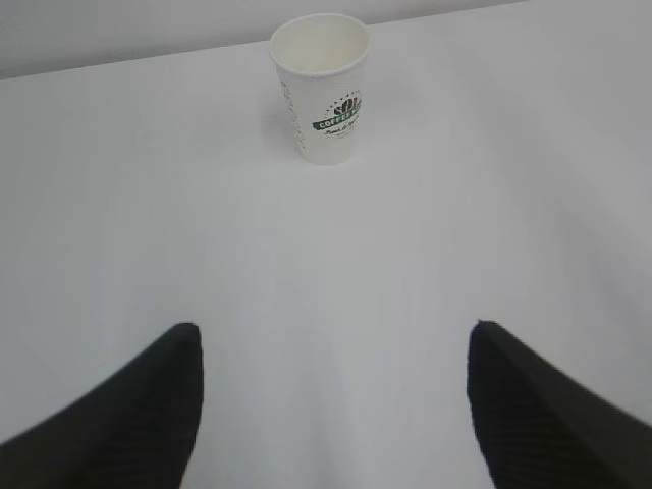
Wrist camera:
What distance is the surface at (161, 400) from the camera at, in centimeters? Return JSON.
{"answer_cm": 9.5}
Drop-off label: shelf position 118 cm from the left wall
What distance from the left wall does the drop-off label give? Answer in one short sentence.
The label gives 118 cm from the left wall.
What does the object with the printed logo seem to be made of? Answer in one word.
Paper
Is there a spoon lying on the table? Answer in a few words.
No, there isn't.
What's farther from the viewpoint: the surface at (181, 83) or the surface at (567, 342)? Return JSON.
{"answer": "surface at (181, 83)"}
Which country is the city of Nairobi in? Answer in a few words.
It's in Kenya.
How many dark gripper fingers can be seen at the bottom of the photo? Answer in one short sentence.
There are two dark gripper fingers.
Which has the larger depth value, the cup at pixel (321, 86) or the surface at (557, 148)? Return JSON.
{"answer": "surface at (557, 148)"}
